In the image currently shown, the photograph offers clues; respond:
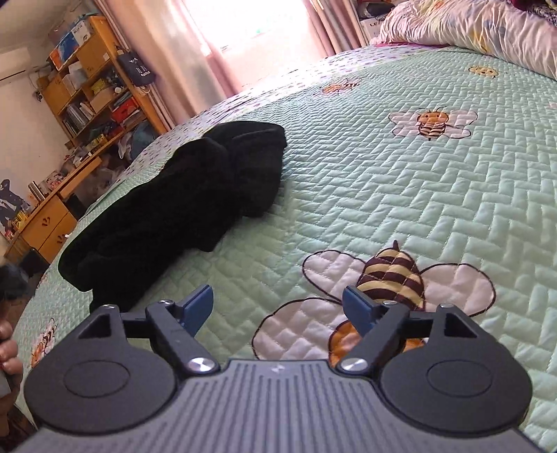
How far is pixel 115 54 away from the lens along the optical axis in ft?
5.111

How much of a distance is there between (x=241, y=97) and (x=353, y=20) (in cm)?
138.3

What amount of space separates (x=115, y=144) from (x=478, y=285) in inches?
104.44

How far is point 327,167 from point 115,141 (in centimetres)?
242.9

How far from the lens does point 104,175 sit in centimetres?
196.8

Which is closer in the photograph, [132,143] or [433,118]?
[433,118]

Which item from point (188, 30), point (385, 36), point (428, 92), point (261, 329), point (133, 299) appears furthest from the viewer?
point (188, 30)

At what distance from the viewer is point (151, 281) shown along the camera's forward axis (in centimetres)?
28.9

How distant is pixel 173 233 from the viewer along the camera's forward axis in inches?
11.60

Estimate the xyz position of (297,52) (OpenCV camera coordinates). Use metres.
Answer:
(0.161, -1.596, 1.993)

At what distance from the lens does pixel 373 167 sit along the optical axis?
0.929ft

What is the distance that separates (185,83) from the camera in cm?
195.5

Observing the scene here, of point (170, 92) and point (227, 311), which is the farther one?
point (170, 92)

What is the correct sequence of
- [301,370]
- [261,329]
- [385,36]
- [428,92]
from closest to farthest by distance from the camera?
[301,370], [261,329], [428,92], [385,36]

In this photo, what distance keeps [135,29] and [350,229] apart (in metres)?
2.665

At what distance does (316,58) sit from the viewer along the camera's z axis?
2004 millimetres

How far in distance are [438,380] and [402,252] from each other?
0.148 meters

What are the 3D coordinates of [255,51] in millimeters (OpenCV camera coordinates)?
(-221, -1607, 1981)

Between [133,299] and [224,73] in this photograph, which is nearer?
[133,299]

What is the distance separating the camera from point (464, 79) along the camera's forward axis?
371 mm

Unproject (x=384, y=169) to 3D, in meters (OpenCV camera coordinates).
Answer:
(0.118, -0.065, 0.270)

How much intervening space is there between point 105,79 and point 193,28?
94.9cm

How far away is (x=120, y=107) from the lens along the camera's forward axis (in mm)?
1818
